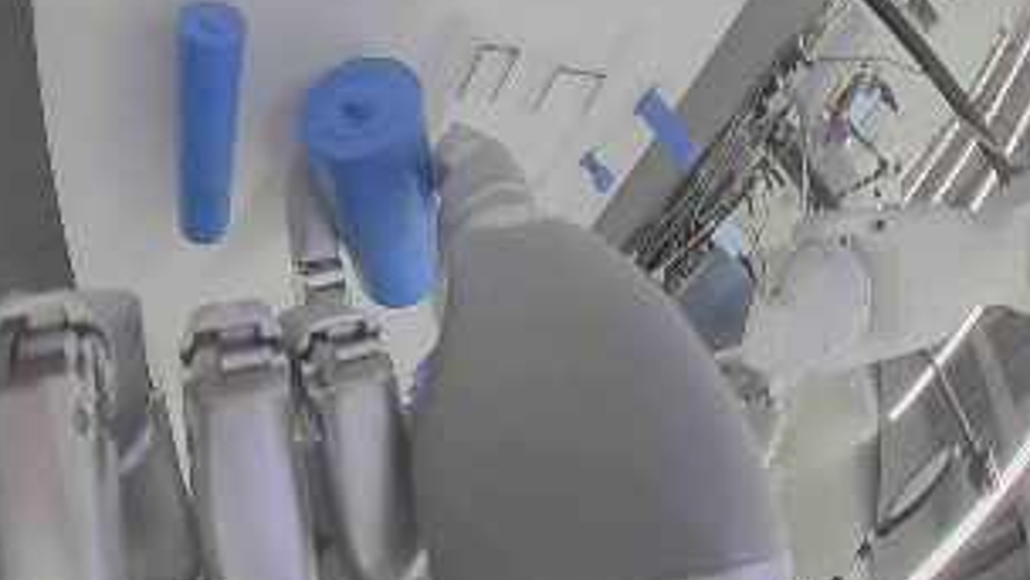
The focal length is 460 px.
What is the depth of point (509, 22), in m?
0.151
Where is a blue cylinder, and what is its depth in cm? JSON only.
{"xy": [208, 32], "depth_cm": 8.0}
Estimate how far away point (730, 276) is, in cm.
115.5
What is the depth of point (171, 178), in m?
0.108
